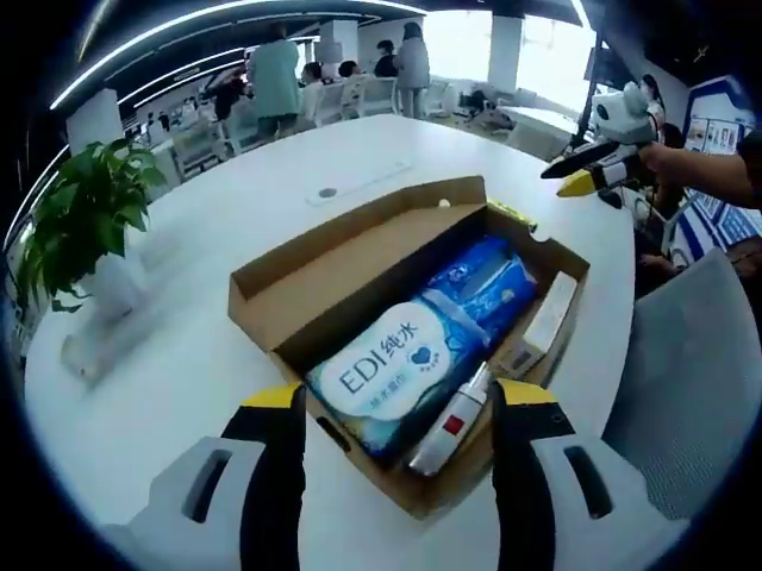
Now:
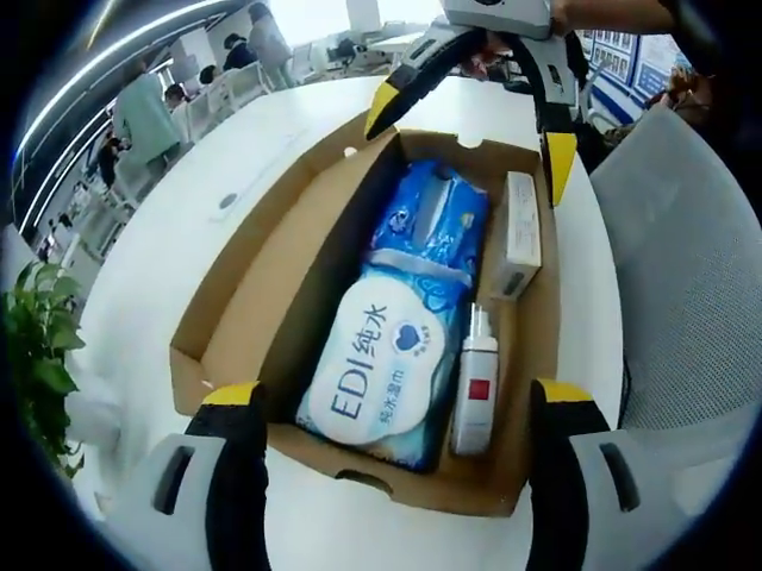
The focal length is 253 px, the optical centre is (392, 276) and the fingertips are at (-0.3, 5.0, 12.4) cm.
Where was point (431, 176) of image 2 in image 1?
[499, 252]
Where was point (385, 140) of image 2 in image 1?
[474, 207]
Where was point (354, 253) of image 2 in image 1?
[413, 282]
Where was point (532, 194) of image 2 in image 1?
[569, 297]
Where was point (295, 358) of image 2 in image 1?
[330, 334]
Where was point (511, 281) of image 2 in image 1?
[519, 357]
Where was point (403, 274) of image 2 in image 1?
[441, 313]
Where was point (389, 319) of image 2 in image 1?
[416, 338]
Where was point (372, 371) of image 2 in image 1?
[384, 366]
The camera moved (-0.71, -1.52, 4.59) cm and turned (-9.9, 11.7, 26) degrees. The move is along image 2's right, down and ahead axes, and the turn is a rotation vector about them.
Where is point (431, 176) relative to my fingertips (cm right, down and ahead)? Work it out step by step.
In image 1: (499, 252)
Lens distortion: too large to triangulate
Depth: about 23.7 cm
Right of the camera: about 3.9 cm
Down from the camera: about -9.9 cm
From the fingertips = (right, down, depth) - fingertips = (3.9, -9.9, 23.7) - (-0.3, 5.0, 12.4) = (4.2, -14.9, 11.3) cm
Between the fingers? no
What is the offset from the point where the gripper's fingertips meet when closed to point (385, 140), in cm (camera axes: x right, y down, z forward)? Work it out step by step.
In image 1: (474, 207)
Lens distortion: too large to triangulate
Depth: about 23.0 cm
Right of the camera: about -0.7 cm
Down from the camera: about -13.7 cm
From the fingertips = (right, down, depth) - fingertips = (-0.7, -13.7, 23.0) - (-0.3, 5.0, 12.4) = (-0.4, -18.7, 10.6) cm
Between the fingers? no
